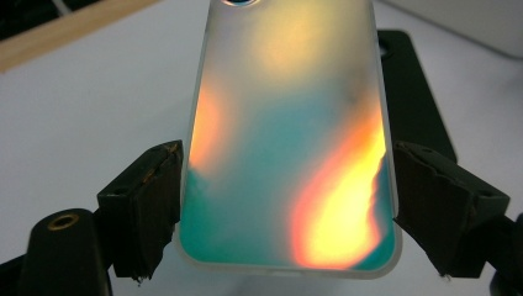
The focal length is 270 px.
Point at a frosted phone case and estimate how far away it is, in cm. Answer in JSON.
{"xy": [288, 206], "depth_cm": 8.7}
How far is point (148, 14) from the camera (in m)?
0.32
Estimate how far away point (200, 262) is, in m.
0.09
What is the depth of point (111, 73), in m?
0.26
